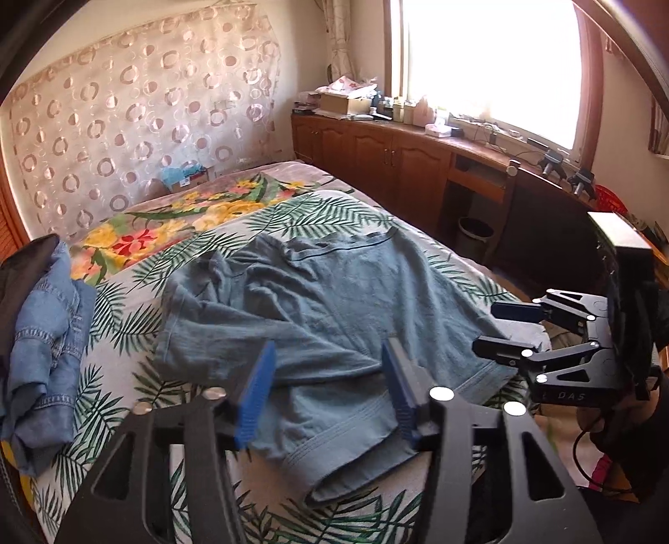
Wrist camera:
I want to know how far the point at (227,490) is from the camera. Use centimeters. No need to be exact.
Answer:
About 4 cm.
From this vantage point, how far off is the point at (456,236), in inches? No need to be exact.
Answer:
About 57 in.
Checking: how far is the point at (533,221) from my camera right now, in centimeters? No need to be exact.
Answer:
About 54 cm.
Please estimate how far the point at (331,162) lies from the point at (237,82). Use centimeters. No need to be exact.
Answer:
About 100 cm.
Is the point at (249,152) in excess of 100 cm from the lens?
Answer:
Yep.
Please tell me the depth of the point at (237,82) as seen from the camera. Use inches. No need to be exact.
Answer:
About 56 in.
